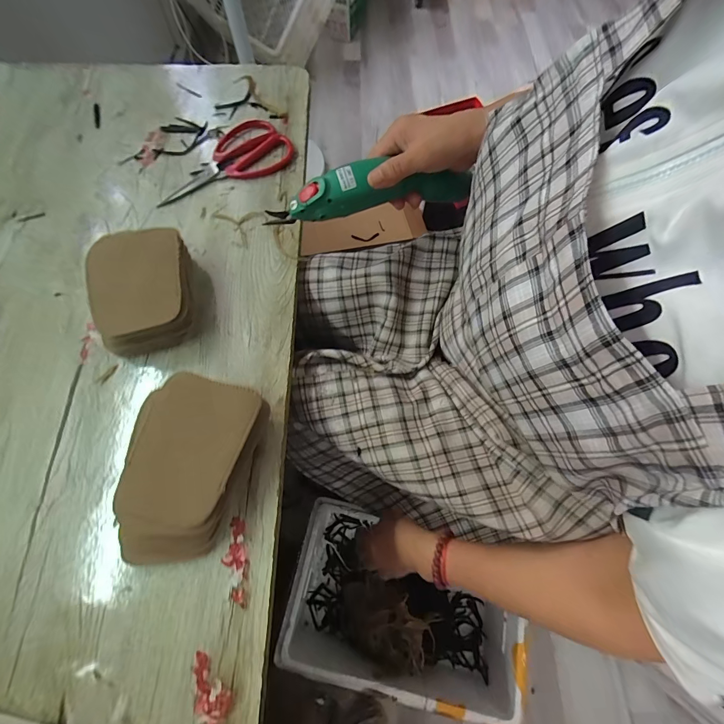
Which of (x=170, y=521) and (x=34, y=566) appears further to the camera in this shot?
(x=34, y=566)

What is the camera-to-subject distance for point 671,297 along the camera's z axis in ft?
0.53

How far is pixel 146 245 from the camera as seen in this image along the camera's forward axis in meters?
0.35

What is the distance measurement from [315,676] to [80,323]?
2.026 ft

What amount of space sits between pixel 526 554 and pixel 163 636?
32.0 centimetres

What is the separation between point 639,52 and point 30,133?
2.392ft

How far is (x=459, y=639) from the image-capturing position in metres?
0.68

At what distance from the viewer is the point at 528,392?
0.21m

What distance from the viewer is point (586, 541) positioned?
298 mm

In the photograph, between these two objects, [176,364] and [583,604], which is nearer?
[583,604]

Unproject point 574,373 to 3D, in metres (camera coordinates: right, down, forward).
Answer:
(0.109, 0.006, 0.176)

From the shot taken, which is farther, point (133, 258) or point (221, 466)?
point (133, 258)

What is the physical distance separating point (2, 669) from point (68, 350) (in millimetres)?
273

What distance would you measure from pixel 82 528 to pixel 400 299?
382 millimetres

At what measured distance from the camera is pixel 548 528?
0.971ft

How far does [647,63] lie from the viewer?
0.17 meters

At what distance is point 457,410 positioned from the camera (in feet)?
1.17

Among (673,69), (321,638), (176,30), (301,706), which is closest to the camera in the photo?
(673,69)

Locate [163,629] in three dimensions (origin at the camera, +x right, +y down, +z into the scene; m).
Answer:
(-0.158, 0.213, 0.271)

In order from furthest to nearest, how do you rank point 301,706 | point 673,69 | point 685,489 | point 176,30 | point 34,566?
point 176,30, point 301,706, point 34,566, point 673,69, point 685,489

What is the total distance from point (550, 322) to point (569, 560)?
234 mm

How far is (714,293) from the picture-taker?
0.488ft

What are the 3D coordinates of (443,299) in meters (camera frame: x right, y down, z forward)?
(0.099, -0.076, 0.413)
